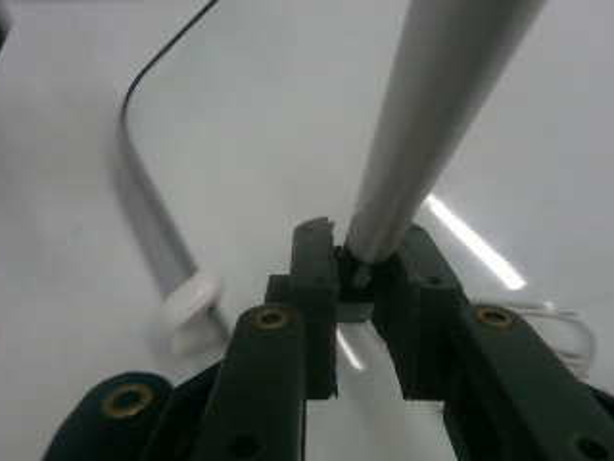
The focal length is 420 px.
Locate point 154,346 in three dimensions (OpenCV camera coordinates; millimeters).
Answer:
(-59, 45, 162)

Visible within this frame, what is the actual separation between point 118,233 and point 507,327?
173 mm

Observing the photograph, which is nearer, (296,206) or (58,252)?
(296,206)

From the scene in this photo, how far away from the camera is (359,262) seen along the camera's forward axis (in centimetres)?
9.2

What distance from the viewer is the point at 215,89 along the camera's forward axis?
177mm

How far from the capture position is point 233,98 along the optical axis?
171 millimetres

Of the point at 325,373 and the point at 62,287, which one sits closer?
the point at 325,373

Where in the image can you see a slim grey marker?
(432, 123)

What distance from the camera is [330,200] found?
138mm

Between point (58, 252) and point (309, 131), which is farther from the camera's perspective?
point (58, 252)

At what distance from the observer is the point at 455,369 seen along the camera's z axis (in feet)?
0.240

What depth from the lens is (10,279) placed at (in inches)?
6.68

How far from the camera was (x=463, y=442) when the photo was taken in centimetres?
6.7

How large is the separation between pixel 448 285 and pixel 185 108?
145 mm

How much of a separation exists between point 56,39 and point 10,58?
3.4 cm

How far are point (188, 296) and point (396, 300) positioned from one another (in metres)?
0.082

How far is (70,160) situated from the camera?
0.706 feet

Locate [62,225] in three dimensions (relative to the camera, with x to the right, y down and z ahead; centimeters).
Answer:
(-11.0, -0.2, 19.0)
